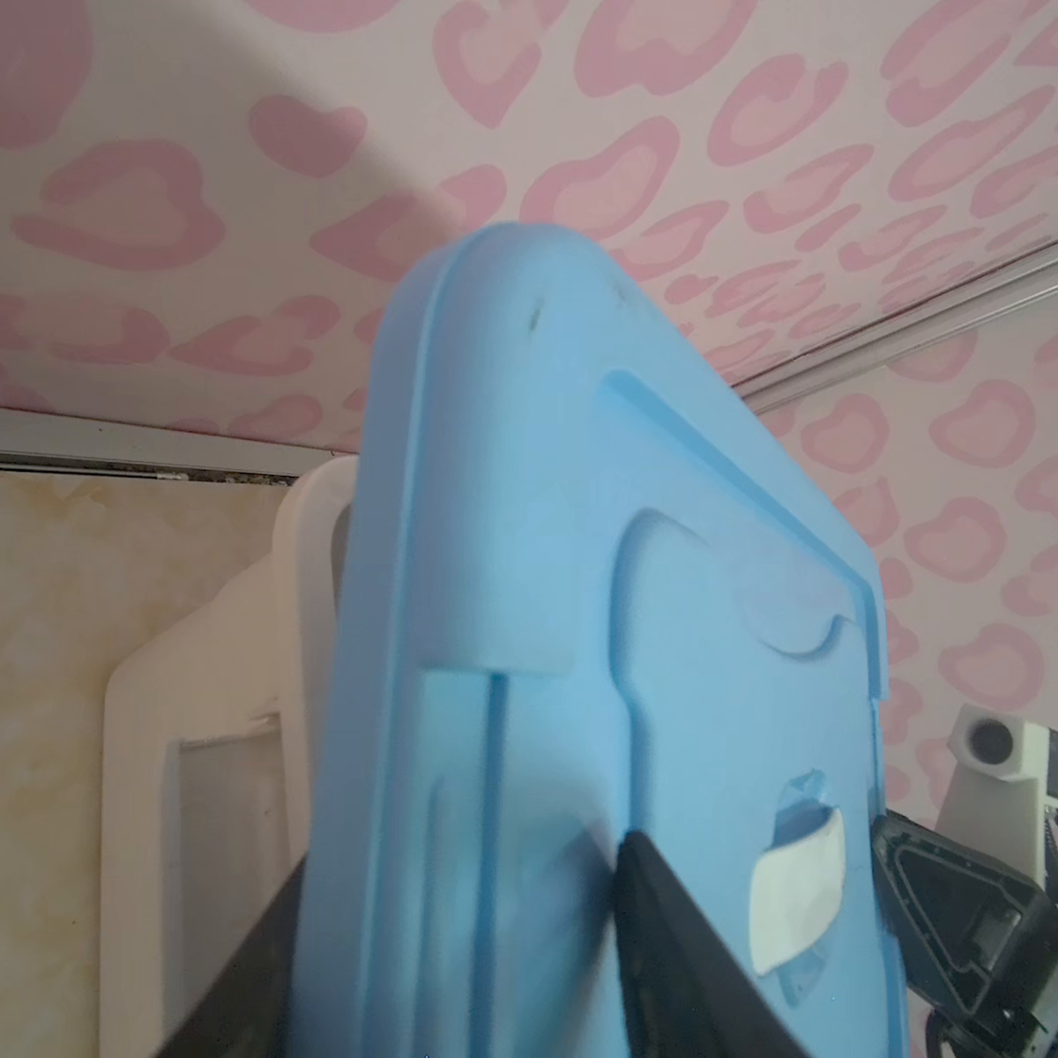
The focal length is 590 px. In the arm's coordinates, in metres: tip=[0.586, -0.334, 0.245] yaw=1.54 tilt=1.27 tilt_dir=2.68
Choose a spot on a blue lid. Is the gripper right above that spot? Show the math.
Blue lid: at (615, 659)
Where the gripper would land: (472, 870)
Offset right in the image: about 0.004 m
Offset up in the image: about 0.028 m
Image right, in the arm's axes = (cos(yaw), sin(yaw)) = (cos(1.54), sin(1.54)) = (0.031, 1.000)
Image up, in the arm's axes = (-sin(yaw), cos(yaw)) = (-1.000, 0.031)
Move = offset right * image right + offset up * image up = 0.004 * (0.031, 1.000) + 0.028 * (-1.000, 0.031) = (-0.028, 0.005) m
New position = tip + move = (0.586, -0.334) + (-0.028, 0.005) = (0.558, -0.329) m
Length of the move = sqrt((-0.028)^2 + 0.005^2) = 0.028 m
Lined up (within 0.02 m)? 0.028 >= 0.02, so no
